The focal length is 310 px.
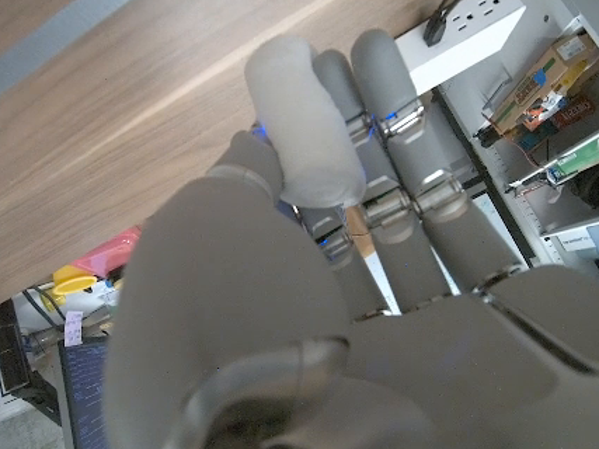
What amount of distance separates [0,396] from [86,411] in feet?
0.992

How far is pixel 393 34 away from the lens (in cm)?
37.4

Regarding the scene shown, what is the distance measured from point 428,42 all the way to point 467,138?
1.914 m

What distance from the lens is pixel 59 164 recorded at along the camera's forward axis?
11.97 inches

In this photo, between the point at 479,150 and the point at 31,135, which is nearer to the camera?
the point at 31,135

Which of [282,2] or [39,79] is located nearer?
[39,79]

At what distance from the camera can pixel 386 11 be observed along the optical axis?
13.25 inches

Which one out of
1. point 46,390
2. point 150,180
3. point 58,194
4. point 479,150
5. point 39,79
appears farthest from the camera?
point 479,150

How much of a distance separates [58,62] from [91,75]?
2.3cm

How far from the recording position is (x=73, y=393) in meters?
0.688

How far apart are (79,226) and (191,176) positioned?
162 millimetres

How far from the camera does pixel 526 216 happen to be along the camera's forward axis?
181.0cm

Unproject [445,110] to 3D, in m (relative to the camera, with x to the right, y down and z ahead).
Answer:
(0.977, -0.702, 2.158)

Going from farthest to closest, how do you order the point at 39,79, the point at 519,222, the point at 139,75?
1. the point at 519,222
2. the point at 139,75
3. the point at 39,79

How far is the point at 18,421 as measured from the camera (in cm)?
96.5

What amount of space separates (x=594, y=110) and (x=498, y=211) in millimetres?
621

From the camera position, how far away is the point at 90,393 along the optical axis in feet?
2.452

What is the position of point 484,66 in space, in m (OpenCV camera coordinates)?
(0.932, -0.729, 1.637)

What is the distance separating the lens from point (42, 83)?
230 millimetres

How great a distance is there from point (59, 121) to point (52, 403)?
2.797 ft

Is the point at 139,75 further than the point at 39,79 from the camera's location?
Yes

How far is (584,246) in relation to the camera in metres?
1.644

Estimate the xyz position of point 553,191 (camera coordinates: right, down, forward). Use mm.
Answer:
(1405, -164, 1784)
